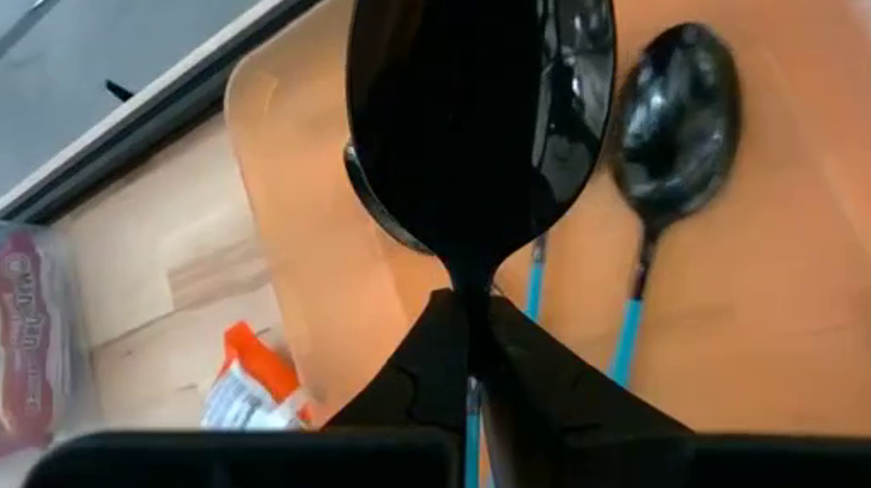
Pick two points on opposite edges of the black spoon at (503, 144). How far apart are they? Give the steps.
Physical size ≈ 4.1 cm
Edges: (354, 144), (600, 144)
Size in pixels = 600 - 354 = 246 px
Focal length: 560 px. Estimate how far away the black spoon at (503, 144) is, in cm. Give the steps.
Depth = focal length * physical size / size in pixels = 560 * 4.1 / 246 = 9.3 cm
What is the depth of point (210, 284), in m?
0.314
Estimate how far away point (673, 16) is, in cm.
20.2
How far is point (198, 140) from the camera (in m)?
0.325
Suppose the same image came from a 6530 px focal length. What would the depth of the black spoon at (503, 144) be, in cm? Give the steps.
Depth = focal length * physical size / size in pixels = 6530 * 4.1 / 246 = 108.8 cm
